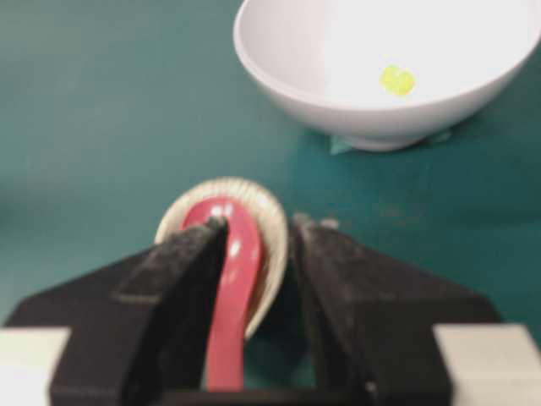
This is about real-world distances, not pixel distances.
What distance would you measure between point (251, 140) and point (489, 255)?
0.489 feet

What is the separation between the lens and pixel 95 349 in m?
0.07

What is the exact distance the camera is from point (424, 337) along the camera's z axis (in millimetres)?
79

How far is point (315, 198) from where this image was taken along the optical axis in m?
0.29

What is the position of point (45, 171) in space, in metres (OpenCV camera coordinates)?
(-0.138, -0.025, 0.342)

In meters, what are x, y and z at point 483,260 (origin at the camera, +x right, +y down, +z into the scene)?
(0.100, 0.023, 0.254)

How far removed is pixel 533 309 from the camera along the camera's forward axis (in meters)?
0.23

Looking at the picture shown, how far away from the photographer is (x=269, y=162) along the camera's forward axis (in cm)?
31.6

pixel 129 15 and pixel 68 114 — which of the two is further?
pixel 129 15

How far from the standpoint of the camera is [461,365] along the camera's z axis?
7.4cm

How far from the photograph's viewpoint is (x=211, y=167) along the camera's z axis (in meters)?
0.32

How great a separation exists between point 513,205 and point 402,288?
20.3 centimetres

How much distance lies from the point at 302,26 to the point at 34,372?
290 millimetres

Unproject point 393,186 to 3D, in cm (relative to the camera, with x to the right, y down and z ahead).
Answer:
(6.7, -1.3, 29.1)

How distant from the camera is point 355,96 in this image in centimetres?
32.0

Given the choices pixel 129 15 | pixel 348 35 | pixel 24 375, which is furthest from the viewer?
pixel 129 15

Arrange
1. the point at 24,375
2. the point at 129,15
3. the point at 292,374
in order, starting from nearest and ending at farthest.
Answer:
1. the point at 24,375
2. the point at 292,374
3. the point at 129,15

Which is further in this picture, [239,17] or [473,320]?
[239,17]

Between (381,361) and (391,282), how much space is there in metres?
0.03

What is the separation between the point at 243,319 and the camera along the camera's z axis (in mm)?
226

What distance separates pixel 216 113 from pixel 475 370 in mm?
297

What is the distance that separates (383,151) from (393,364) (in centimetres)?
24.4
